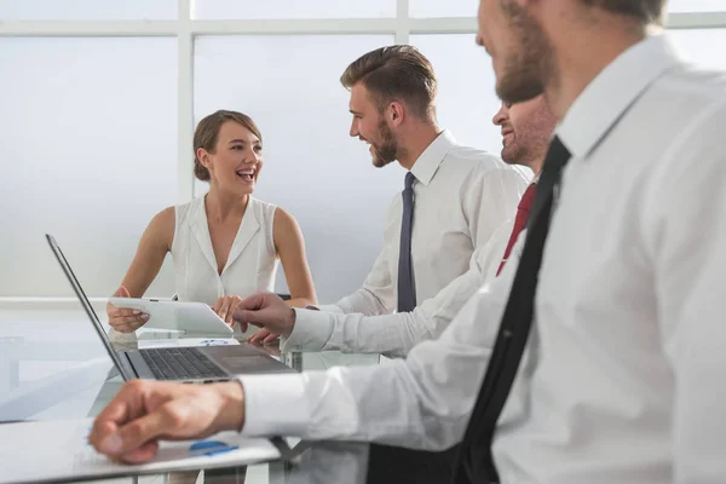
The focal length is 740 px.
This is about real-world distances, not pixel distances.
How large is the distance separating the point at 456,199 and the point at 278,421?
1.84 meters

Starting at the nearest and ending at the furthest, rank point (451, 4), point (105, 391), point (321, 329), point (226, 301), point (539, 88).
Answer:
point (539, 88)
point (105, 391)
point (321, 329)
point (226, 301)
point (451, 4)

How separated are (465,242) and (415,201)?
0.27 meters

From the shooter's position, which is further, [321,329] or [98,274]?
[98,274]

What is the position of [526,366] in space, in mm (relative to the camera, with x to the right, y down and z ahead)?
(214, 162, 969)

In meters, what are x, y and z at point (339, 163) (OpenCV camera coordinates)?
(-0.16, -0.54, 5.15)

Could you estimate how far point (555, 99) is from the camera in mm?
1029

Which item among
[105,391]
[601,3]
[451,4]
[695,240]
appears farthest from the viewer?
[451,4]

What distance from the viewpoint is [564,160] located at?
96cm

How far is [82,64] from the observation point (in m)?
5.09

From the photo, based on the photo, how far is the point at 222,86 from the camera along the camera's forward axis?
5.11 m

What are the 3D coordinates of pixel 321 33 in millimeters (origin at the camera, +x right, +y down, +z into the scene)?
(-280, -1402, 4984)

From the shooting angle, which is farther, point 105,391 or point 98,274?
point 98,274

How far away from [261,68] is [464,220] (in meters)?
2.78

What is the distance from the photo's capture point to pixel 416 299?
2.79 meters

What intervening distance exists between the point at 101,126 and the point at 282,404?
449 cm

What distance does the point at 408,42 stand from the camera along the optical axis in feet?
16.3

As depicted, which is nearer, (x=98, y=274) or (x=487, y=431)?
(x=487, y=431)

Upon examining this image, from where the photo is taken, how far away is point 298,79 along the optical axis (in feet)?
16.7

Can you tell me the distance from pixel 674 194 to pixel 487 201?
6.60 feet

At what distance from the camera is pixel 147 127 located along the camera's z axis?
201 inches

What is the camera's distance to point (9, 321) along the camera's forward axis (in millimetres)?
4855

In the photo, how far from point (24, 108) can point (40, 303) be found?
1344 mm
